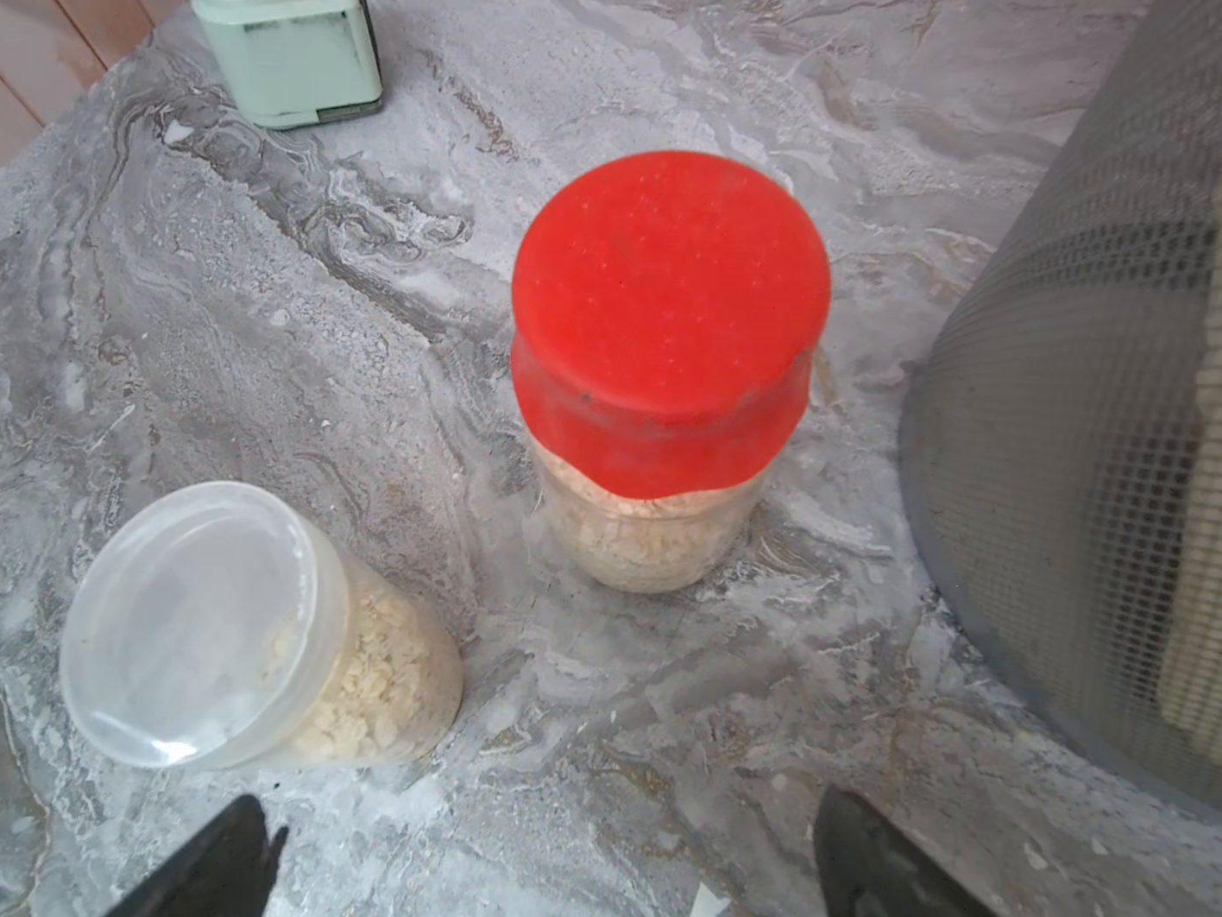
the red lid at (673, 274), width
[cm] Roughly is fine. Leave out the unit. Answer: 6
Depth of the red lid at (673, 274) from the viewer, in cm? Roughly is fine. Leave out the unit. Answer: 12
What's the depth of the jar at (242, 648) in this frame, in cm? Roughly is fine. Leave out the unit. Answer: 11
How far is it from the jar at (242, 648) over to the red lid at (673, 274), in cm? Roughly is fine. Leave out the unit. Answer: 11
